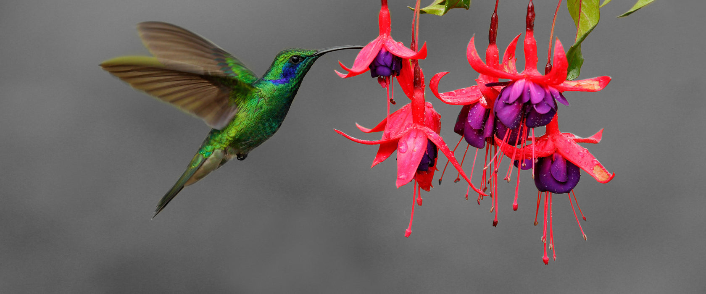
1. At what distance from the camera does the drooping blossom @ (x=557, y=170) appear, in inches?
13.5 in
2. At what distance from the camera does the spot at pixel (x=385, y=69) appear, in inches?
13.6 in
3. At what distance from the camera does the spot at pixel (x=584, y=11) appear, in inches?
13.2 in
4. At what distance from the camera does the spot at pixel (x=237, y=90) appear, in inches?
17.2 in
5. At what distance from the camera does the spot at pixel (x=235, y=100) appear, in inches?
17.3 in
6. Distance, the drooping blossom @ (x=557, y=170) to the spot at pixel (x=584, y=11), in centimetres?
5.8 cm
